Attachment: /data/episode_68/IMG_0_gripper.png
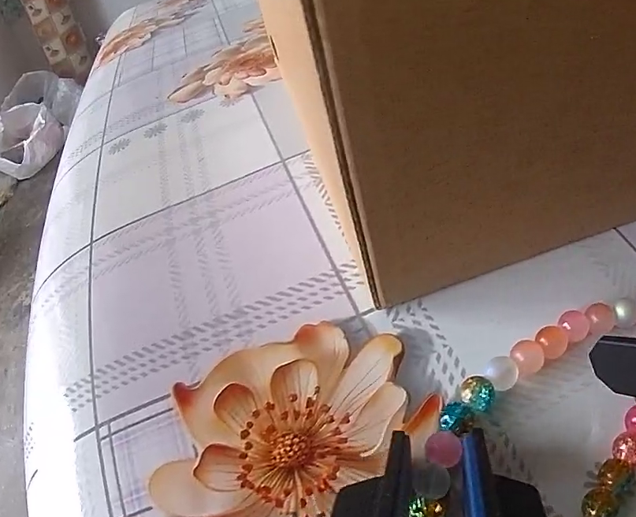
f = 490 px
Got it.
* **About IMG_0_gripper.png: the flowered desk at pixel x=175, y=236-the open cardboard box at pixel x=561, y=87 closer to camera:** open cardboard box
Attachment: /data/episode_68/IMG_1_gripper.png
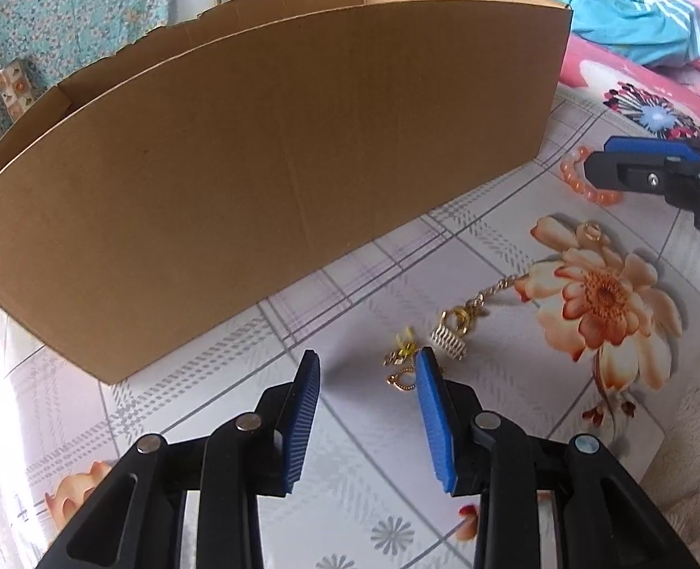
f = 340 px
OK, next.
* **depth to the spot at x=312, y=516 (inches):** 4
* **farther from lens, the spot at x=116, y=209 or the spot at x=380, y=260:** spot at x=380, y=260
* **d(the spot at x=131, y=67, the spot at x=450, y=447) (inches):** 13
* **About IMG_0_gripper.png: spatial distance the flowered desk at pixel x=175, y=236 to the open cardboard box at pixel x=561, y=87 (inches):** 7
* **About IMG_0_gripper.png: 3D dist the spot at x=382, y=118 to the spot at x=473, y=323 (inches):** 3
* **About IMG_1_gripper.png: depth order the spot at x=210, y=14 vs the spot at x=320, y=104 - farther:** spot at x=210, y=14
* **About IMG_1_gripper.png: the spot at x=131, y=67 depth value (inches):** 8
